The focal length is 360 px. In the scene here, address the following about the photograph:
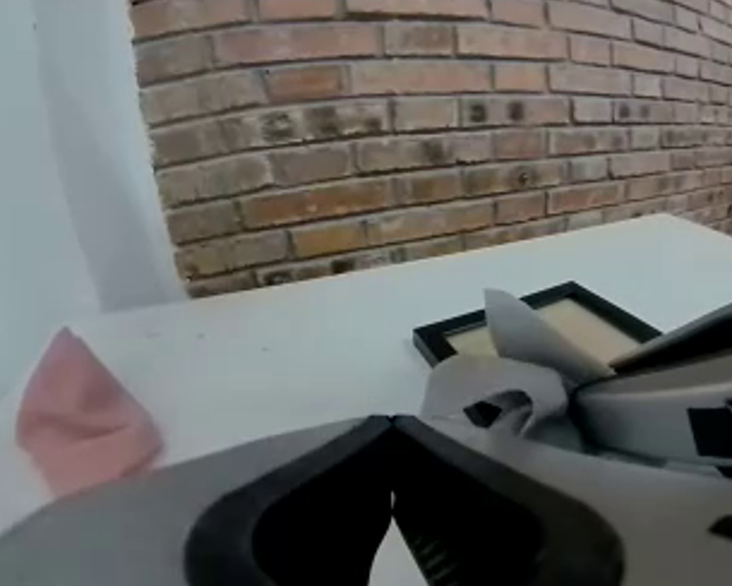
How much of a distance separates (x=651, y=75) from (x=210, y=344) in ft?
3.136

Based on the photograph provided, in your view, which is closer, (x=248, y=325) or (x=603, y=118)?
(x=248, y=325)

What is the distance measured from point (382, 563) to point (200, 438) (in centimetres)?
12.4

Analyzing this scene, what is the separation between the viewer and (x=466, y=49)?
48.0 cm

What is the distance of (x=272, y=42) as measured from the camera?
1.376 ft

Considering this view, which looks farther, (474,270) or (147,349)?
(474,270)

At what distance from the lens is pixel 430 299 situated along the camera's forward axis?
314mm

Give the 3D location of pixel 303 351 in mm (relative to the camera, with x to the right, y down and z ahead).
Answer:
(-46, 44, 268)

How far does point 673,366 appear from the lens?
0.114 m

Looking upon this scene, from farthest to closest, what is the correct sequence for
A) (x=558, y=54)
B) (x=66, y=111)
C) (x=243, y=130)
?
1. (x=558, y=54)
2. (x=243, y=130)
3. (x=66, y=111)

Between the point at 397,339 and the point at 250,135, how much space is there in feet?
1.231

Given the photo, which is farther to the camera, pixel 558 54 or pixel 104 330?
pixel 558 54

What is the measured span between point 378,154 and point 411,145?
0.058 meters

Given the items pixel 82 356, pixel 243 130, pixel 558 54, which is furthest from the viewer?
pixel 558 54

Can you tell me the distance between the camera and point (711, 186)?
0.764 meters

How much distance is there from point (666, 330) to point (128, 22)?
692mm

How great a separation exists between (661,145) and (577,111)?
1.015ft

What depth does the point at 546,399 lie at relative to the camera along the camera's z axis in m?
0.142

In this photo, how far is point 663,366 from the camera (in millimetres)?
122

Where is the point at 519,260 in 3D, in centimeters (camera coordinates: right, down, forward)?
(16.4, -3.2, 36.4)

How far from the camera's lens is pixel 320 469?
7.8cm

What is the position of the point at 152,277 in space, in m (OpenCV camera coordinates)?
(-0.289, -0.015, 0.457)

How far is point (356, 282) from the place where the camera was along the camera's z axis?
35.5 cm
